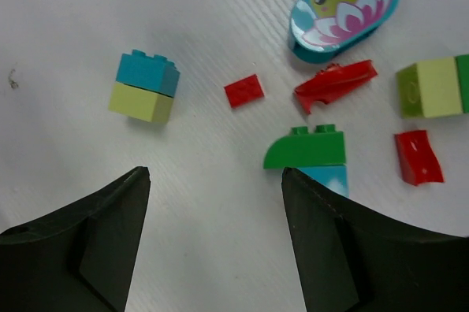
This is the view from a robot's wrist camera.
Suppose a bug flipped the camera feed horizontally. Would the yellow-green brick near (x=133, y=102) then show up to the right or left of the green brick near (x=321, y=147)? right
Trimming the picture from its left side, which would disappear sooner: the green brick near (x=321, y=147) or the yellow-green brick near (x=133, y=102)? the yellow-green brick
